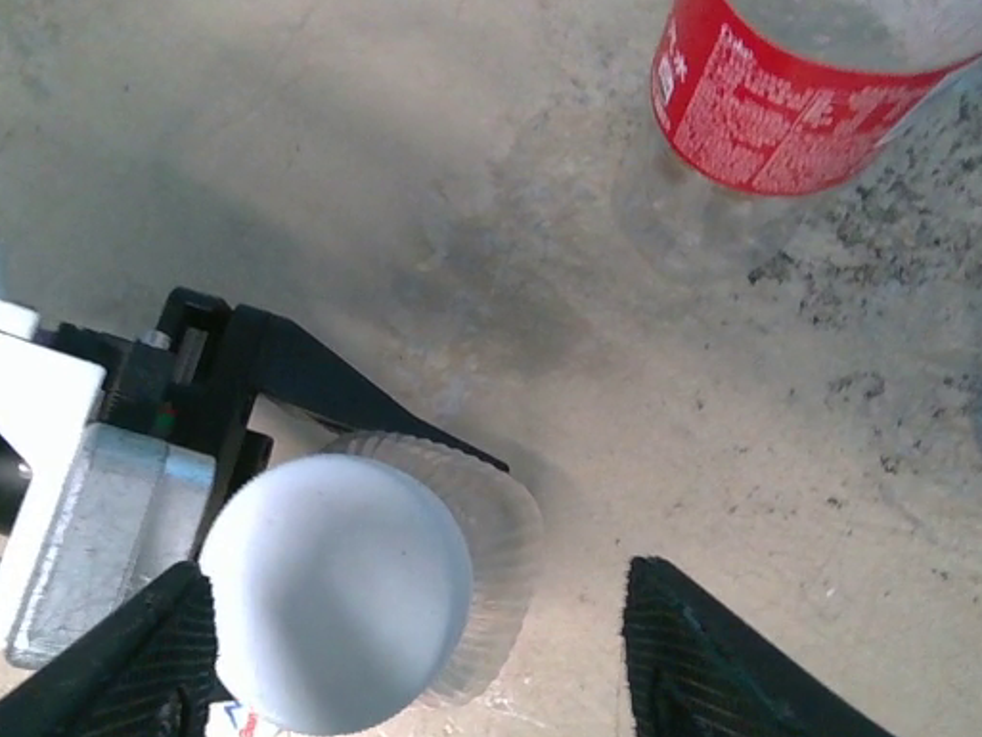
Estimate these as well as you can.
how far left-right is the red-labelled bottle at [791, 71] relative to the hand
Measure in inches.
right 3.1

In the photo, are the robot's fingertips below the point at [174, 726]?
no

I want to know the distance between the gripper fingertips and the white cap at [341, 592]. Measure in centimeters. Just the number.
1.6

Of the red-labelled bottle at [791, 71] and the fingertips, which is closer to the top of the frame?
the red-labelled bottle at [791, 71]

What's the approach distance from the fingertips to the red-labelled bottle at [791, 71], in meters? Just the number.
0.098

